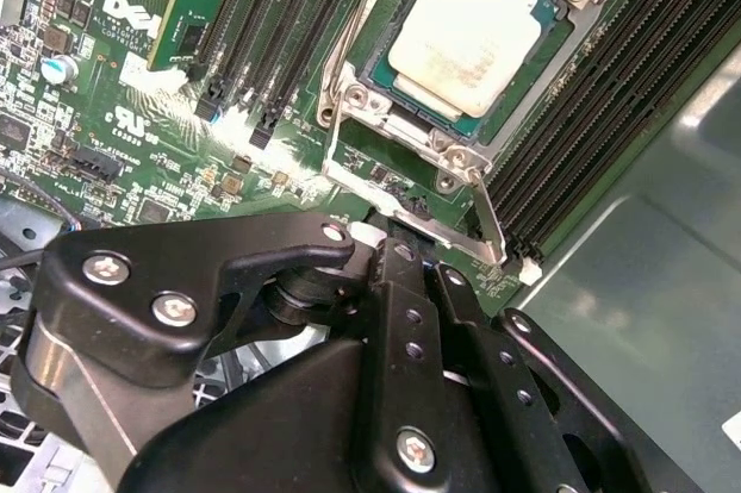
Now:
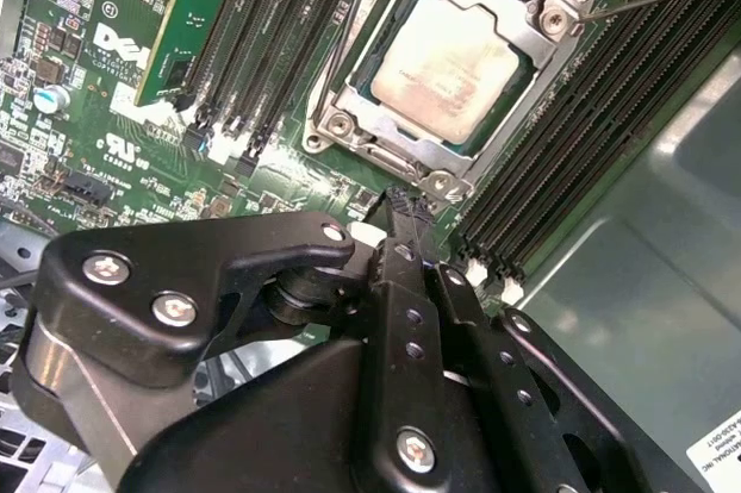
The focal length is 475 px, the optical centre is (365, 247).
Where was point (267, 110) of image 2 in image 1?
[281, 81]
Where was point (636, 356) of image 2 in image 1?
[664, 332]
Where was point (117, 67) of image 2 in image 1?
[127, 36]
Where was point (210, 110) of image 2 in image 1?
[223, 80]
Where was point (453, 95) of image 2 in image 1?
[473, 65]
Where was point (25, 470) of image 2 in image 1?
[31, 454]
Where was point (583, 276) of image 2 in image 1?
[603, 255]
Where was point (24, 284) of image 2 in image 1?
[30, 262]
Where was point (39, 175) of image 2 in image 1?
[46, 150]
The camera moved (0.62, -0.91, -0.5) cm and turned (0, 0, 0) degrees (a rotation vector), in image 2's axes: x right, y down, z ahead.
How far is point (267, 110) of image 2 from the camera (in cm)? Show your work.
Match in image 1: (281, 81)
Lens distortion: small
Corrected for the turn = (281, 81) rotated by (0, 0, 0) degrees = (281, 81)
Disparity in y = 81 - 110 = -29 px
Pixels from centre = 81 - 247 = -166 px
Depth = (focal length · move down - pixels from centre · move ahead) / disparity = (475 · (-0.91) - (-166) · (-0.5)) / (-29) = (-432.25 - 83) / (-29) = -515.25 / (-29) = 17.8 cm
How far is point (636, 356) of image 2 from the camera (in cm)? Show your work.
Match in image 1: (664, 332)
Lens distortion: small
Corrected for the turn = (664, 332) rotated by (0, 0, 0) degrees = (664, 332)
Disparity in x = 664 - 636 = 28 px
Pixels from centre = 664 - 365 = 299 px
Depth = (focal length · move right - pixels from centre · move ahead) / disparity = (475 · 0.62 - 299 · (-0.5)) / 28 = (294.5 - (-149.5)) / 28 = 444 / 28 = 15.9 cm
